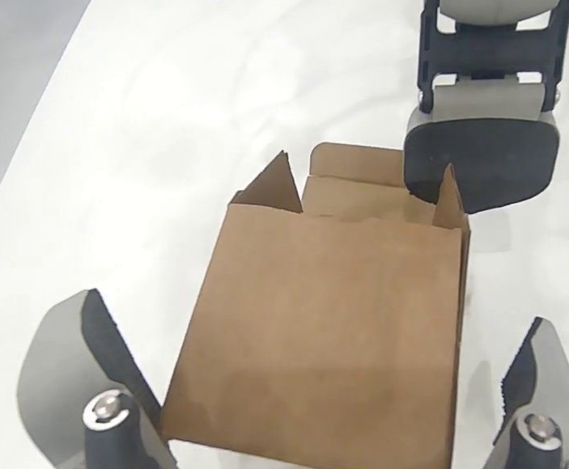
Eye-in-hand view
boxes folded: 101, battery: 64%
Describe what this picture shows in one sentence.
A brown cardboard box with its flaps open lies on a white surface, with grey and black gripper fingers around it.
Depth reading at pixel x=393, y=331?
approximately 98 millimetres
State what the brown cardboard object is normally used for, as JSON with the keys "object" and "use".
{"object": "cardboard box", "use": "packing, storing or shipping items"}
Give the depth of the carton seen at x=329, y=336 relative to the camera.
approximately 100 millimetres
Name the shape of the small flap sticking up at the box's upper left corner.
Roughly triangular
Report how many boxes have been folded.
101 boxes have been folded.
